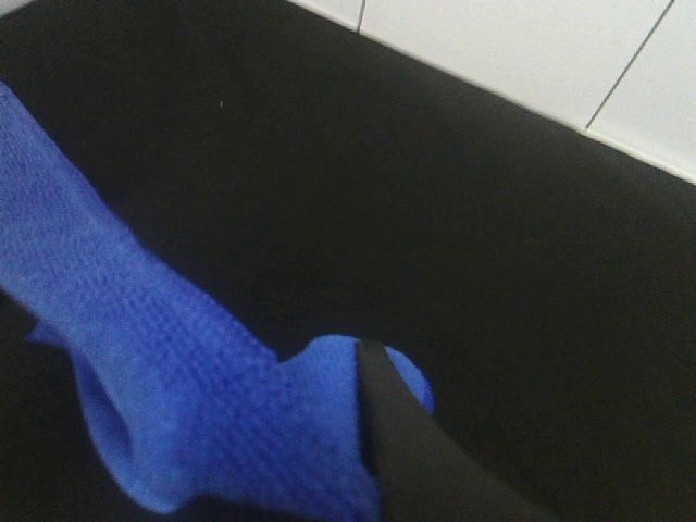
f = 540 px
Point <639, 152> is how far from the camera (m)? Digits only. 0.789
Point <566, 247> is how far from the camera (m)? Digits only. 0.661
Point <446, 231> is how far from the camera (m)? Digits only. 0.644
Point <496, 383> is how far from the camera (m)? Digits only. 0.532
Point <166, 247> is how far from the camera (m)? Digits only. 0.556
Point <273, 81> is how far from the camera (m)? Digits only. 0.754
